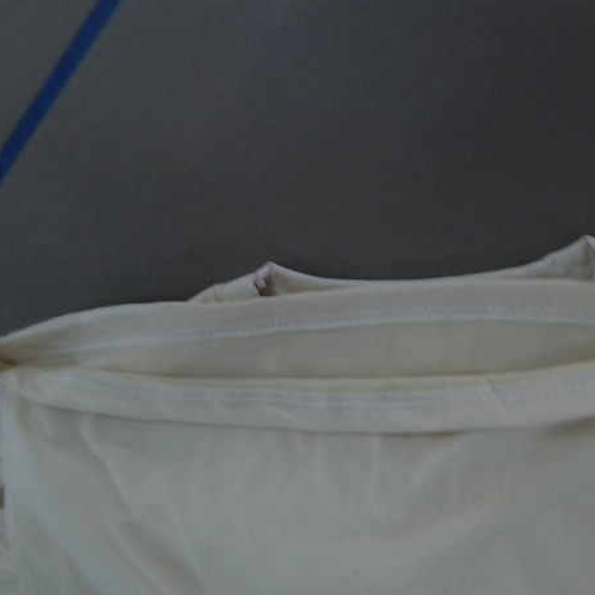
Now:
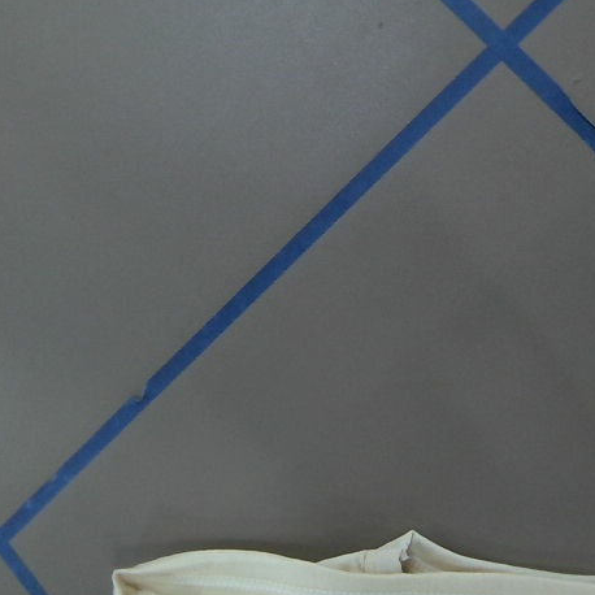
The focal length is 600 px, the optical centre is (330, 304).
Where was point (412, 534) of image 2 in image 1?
[270, 265]
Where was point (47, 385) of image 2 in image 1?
out of view
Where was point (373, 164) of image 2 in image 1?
out of view
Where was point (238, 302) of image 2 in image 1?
[73, 51]
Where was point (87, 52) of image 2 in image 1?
out of view
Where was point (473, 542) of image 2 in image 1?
[329, 262]
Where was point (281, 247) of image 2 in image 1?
out of view
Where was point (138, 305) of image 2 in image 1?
out of view
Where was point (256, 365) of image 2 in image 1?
[100, 116]
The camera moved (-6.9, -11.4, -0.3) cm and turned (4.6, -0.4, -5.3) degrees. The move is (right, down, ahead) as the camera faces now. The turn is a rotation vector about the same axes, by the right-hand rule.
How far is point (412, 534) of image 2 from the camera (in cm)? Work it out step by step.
Same point in image 1: (270, 265)
Lens distortion: small
Corrected for the turn = (270, 265) rotated by (-4.6, 0.4, 5.3) degrees = (276, 308)
Parallax in y = 308 − 534 = -226 px
Pixels from centre = 308 − 304 = 4 px
Depth = (focal length × move down − pixels from centre × move ahead) ÷ parallax = (600 × (-11.4) − 4 × (-0.3)) ÷ (-226) = (-6840 − (-1.2)) ÷ (-226) = -6838.8 ÷ (-226) = 30.3 cm
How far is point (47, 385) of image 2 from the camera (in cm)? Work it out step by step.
Same point in image 1: out of view, so can't triangulate
Depth by eye ≈ 33.9 cm
